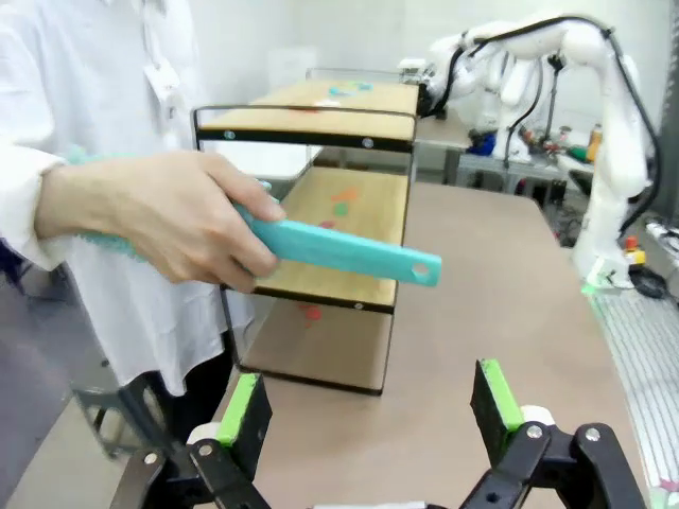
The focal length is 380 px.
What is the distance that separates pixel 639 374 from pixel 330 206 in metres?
0.78

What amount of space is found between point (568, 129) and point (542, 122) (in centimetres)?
31.2

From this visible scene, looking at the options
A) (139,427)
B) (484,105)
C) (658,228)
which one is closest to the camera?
(139,427)

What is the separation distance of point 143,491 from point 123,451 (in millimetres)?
1418

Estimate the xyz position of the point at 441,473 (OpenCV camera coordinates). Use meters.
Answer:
(0.114, 0.249, 0.395)

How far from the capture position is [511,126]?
6.195 feet

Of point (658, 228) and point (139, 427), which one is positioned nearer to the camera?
point (139, 427)

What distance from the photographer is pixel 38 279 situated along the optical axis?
1.95 m

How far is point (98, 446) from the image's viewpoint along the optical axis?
3.720ft

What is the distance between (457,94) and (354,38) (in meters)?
2.34

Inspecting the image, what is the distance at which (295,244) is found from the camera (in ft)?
0.83

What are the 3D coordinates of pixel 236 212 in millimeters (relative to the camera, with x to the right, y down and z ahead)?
(-69, -31, 238)

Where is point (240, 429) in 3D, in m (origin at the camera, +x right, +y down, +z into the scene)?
(-0.031, 0.050, 0.105)

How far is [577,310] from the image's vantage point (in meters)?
0.65

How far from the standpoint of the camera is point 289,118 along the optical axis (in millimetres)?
338

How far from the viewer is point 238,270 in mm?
252

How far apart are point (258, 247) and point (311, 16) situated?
3297 mm

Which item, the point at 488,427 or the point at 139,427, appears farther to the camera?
the point at 139,427

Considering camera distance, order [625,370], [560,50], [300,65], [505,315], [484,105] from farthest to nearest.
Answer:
[484,105] → [300,65] → [560,50] → [625,370] → [505,315]

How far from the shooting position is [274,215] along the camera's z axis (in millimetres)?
247

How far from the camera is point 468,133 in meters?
2.25

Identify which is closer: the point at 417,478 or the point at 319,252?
the point at 319,252

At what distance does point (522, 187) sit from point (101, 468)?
277.7cm
